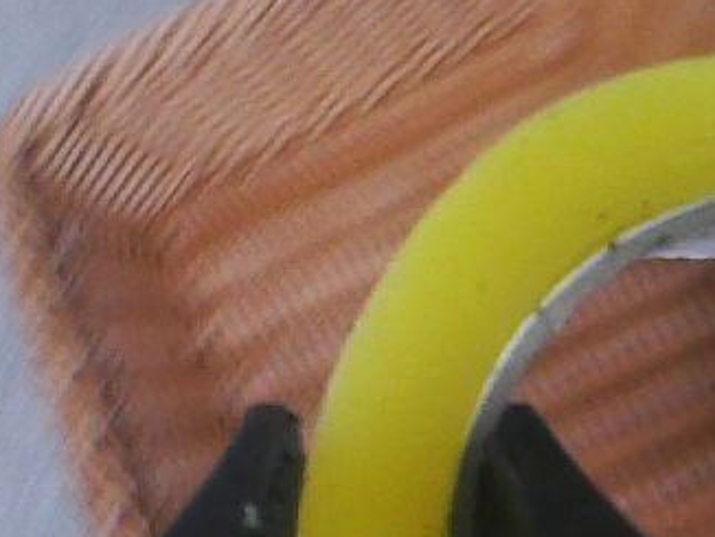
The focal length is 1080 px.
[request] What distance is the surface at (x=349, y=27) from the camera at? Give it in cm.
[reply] I'd estimate 34 cm.
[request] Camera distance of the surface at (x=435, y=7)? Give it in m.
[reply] About 0.34 m from the camera.
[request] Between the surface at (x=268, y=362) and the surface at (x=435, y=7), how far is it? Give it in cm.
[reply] Estimated: 13 cm.
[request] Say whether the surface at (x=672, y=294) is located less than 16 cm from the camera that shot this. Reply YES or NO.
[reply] NO
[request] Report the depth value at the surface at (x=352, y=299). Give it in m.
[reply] The surface at (x=352, y=299) sits about 0.36 m away.
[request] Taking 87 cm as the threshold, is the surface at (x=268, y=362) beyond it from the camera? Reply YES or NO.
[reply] NO
